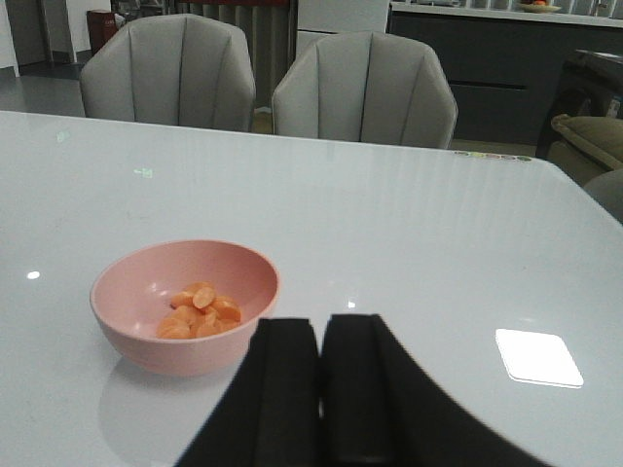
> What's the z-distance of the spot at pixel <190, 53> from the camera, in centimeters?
Roughly 137.0 centimeters.
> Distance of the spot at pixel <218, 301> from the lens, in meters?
0.400 meters or so.
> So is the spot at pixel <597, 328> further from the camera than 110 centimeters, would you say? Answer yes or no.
No
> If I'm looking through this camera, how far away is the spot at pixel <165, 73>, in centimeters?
Looks like 138.2 centimeters.
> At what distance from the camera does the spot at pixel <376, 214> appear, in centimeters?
About 63.1 centimeters from the camera.
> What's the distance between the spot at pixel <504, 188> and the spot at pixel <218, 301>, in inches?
Roughly 20.9 inches in a straight line.
